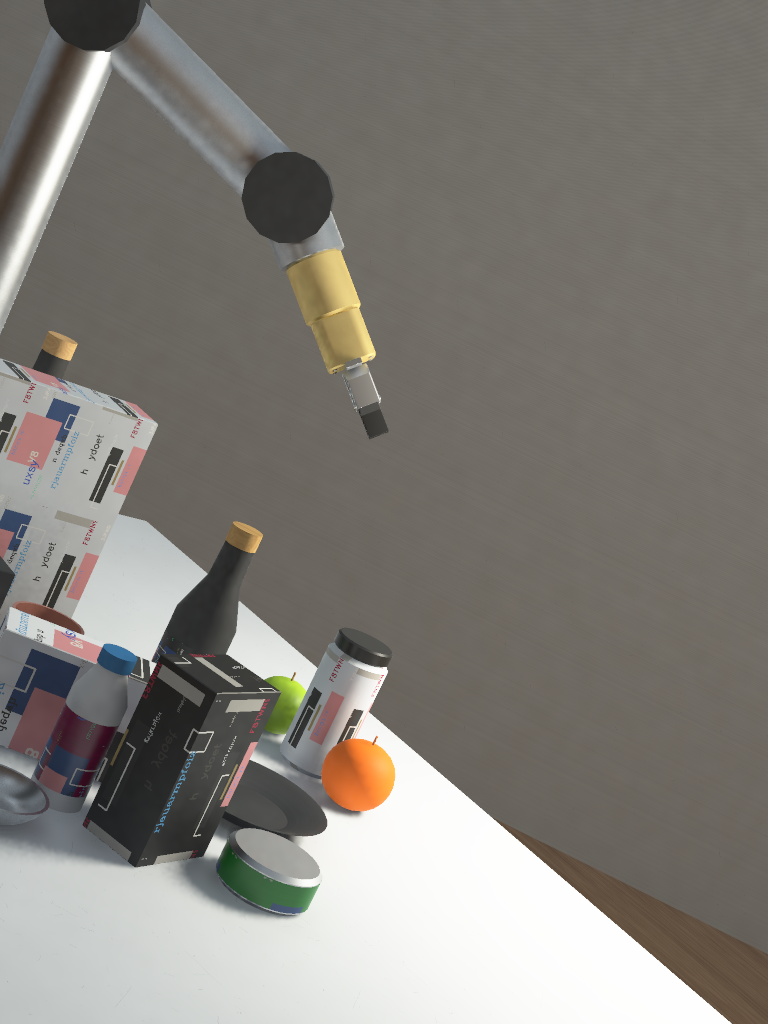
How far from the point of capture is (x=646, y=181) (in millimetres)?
3809

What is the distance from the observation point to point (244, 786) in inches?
63.96

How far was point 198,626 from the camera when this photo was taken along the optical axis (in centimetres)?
156.2

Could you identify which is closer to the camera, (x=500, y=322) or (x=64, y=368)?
(x=64, y=368)

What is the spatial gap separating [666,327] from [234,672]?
2.604m

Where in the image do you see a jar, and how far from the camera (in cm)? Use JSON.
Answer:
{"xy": [336, 699], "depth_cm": 173.0}

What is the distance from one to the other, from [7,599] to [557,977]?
60.5 centimetres

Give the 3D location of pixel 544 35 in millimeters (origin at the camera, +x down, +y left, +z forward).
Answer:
(-1045, -352, 3794)

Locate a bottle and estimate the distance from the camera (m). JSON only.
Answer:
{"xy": [85, 730], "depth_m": 1.390}

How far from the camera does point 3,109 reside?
12.981 ft

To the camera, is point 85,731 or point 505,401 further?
point 505,401

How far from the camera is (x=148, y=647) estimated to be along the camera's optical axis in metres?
1.909

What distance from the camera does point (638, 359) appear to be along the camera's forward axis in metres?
3.862

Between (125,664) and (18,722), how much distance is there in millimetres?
138

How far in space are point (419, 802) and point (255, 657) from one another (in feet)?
1.068

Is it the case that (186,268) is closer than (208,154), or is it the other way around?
(208,154)

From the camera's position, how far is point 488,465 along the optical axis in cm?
393.3

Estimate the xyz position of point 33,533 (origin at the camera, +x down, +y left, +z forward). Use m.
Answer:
(0.020, 0.319, 1.576)

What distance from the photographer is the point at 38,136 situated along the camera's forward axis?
1.741 metres
